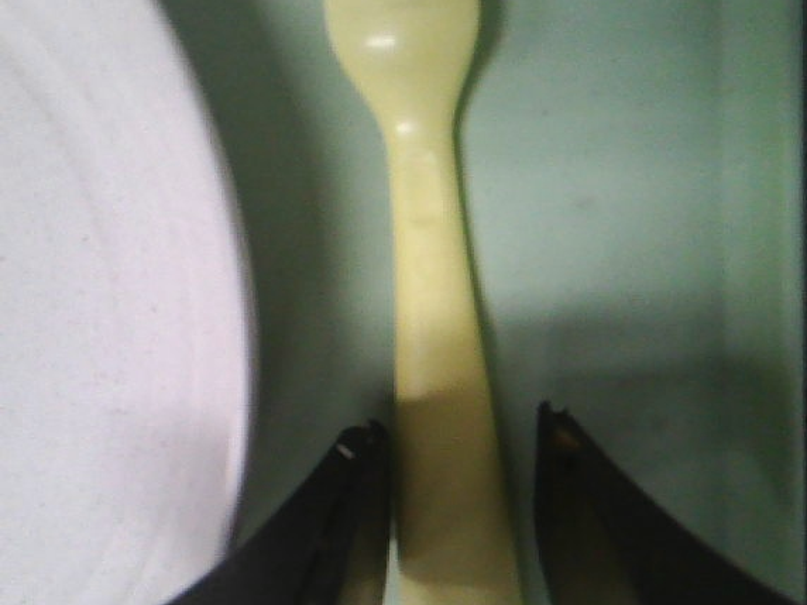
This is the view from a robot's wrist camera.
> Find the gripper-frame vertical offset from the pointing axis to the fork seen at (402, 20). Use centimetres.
The gripper should go 7.1 centimetres up.
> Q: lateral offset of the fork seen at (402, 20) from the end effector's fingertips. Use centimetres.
For the fork seen at (402, 20): 1.1 centimetres left.
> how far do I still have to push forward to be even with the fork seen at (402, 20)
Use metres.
I'd say 0.026 metres.
